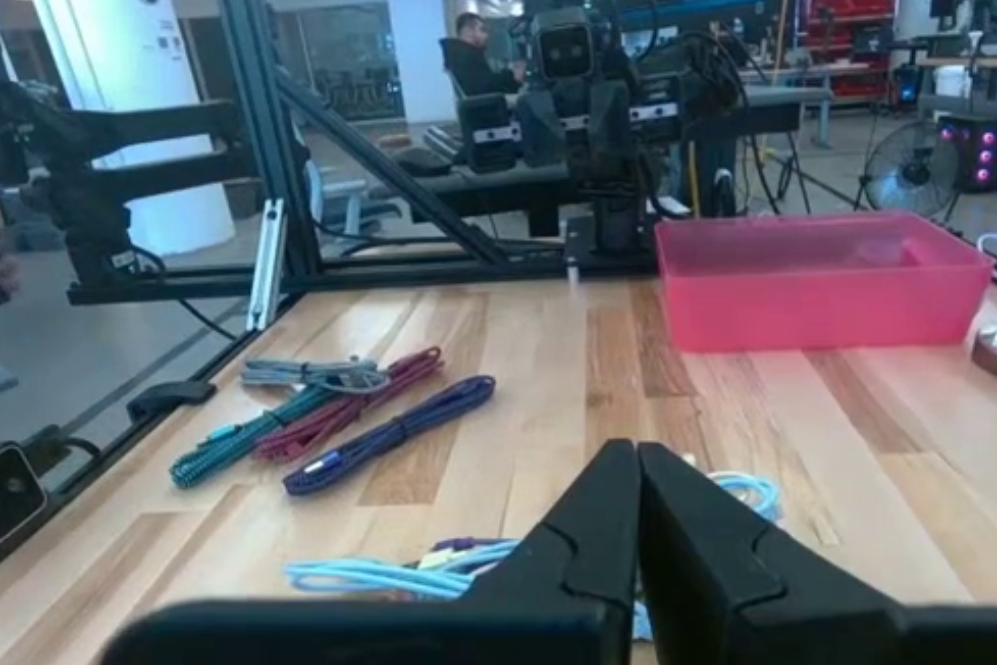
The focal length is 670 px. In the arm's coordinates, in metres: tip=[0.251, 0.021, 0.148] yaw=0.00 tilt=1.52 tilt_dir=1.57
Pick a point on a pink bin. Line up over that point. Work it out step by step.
Pink bin: pixel (861, 278)
Where the gripper would land: below the image
Gap right in the image: about 0.196 m
Gap up in the image: about 0.380 m
Image right, in the arm's axes = (cos(yaw), sin(yaw)) = (cos(0.00), sin(0.00)) = (1.000, 0.000)
Image up, in the arm's axes = (-sin(yaw), cos(yaw)) = (0.000, 1.000)
Move = gap right * image right + gap up * image up = 0.196 * (1.000, 0.000) + 0.380 * (0.000, 1.000) = (0.196, 0.380) m
Target = tip + move = (0.251, 0.021) + (0.196, 0.380) = (0.447, 0.401) m
Distance to move = sqrt(0.196^2 + 0.380^2) = 0.428 m
Lined up before the move (within 0.02 m)? 0.428 >= 0.02, so no
